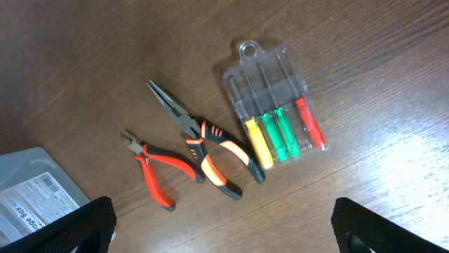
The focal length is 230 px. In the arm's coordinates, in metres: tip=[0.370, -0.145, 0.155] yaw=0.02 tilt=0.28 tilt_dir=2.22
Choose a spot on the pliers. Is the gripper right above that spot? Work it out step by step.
Pliers: at (208, 132)
Going straight down, the gripper lands at: (246, 130)
Error right in the picture ≈ -0.041 m
Error up in the picture ≈ -0.004 m
Picture right, in the arm's axes = (cos(yaw), sin(yaw)) = (cos(0.02), sin(0.02)) = (1.000, 0.020)
Picture up, in the arm's axes = (-sin(yaw), cos(yaw)) = (-0.020, 1.000)
Move = error right × picture right + error up × picture up = -0.041 × (1.000, 0.020) + (-0.004) × (-0.020, 1.000) = (-0.041, -0.005) m
Target = tip + move = (0.370, -0.145) + (-0.041, -0.005) = (0.329, -0.150) m
Distance to move = √((-0.041)² + (-0.005)²) = 0.041 m
Lined up (within 0.02 m)? 0.041 ≥ 0.02, so no
